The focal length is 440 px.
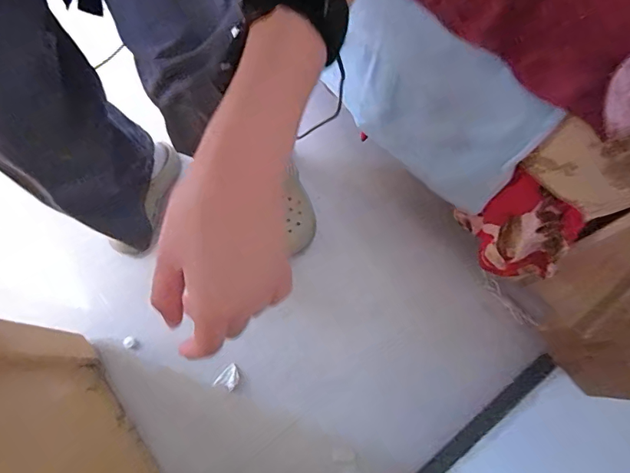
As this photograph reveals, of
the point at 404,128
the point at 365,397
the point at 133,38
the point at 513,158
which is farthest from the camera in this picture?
the point at 365,397

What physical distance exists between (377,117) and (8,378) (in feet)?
2.07

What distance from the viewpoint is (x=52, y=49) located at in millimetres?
468

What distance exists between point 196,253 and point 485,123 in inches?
17.36

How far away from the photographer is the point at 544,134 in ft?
1.54

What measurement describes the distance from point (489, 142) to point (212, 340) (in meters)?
0.44

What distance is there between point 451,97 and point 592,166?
185 millimetres

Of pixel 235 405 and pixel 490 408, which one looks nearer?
pixel 490 408

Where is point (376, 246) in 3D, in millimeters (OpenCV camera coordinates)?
(115, 19, 822)

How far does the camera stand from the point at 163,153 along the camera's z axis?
85.3 centimetres

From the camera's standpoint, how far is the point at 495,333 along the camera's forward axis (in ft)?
2.42

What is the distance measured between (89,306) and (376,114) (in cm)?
135.1

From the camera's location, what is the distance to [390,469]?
0.71 meters

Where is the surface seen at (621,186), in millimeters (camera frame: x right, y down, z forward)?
(313, -51, 457)

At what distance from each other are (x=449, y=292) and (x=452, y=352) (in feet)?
0.33

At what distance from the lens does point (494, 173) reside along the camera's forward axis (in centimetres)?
56.6

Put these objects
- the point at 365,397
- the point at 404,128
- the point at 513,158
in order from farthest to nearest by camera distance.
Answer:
the point at 365,397 > the point at 404,128 > the point at 513,158

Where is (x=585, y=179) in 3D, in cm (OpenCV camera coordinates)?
(29.2, -6.2, 48.1)

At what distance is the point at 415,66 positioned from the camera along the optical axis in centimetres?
59.1

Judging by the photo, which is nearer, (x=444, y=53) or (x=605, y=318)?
(x=605, y=318)

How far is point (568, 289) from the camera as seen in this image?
27.54 inches

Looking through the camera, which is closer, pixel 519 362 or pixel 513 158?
pixel 513 158

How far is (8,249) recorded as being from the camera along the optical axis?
1515 mm
